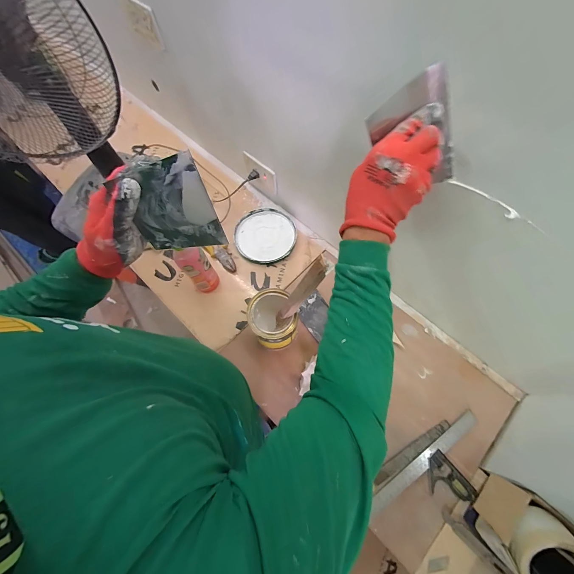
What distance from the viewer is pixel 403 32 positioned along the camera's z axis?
1.309 feet

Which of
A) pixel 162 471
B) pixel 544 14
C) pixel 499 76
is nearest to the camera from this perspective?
pixel 162 471

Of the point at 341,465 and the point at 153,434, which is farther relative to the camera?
the point at 341,465

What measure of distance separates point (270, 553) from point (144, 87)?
1.177 m

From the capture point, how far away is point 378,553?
851 mm

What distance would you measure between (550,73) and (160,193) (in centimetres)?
62.8

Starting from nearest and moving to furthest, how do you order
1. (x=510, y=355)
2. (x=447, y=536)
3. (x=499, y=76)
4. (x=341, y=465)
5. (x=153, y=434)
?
(x=153, y=434) → (x=341, y=465) → (x=499, y=76) → (x=447, y=536) → (x=510, y=355)

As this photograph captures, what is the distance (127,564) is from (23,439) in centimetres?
9.7

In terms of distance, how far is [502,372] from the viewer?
61.9 cm

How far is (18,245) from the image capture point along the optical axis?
1.812 metres

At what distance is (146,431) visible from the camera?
20.1 cm

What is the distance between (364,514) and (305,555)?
0.326 feet

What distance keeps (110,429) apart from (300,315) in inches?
19.92

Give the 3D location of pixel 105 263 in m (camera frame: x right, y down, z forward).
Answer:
(-0.218, -0.028, 0.324)

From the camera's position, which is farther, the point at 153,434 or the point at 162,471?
the point at 153,434

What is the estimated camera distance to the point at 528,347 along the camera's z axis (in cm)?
55.7

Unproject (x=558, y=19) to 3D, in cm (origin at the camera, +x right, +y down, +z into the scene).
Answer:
(39.2, -38.7, 38.9)

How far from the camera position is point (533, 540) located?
0.399 m

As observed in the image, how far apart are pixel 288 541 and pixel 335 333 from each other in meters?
0.209

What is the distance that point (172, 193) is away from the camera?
307 millimetres

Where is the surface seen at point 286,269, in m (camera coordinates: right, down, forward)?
(-0.002, -0.048, 0.728)

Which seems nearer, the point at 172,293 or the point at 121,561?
the point at 121,561

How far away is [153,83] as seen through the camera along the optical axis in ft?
2.795
